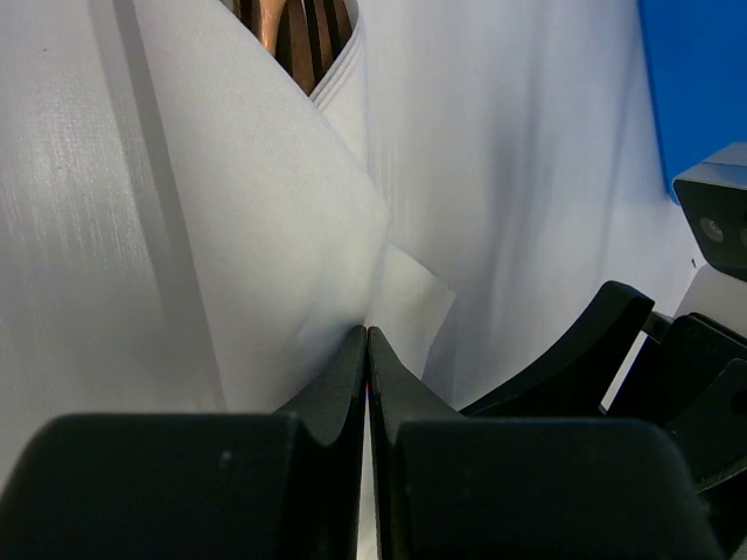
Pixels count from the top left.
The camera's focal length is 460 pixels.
Input: If the goal is to move the gripper toward the slim gold-bronze metal utensils at (298, 35), is the correct sideways direction left or right?
Output: left
Input: Quick check: is the gripper on the right side of the thin white paper napkin at (269, 210)? Yes or no?
Output: yes
Input: In this photo, which way must the thin white paper napkin at (269, 210) travel vertically to reach the slim gold-bronze metal utensils at (298, 35): up or down?
Output: up
